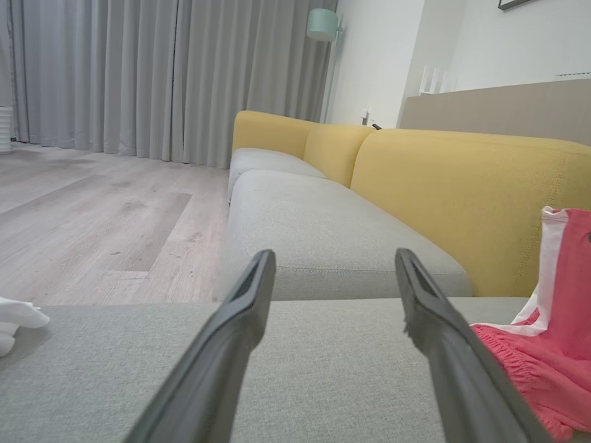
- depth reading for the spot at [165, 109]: 3.3 meters.
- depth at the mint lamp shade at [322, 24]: 2.9 meters.
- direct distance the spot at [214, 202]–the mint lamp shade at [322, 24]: 2.0 meters.
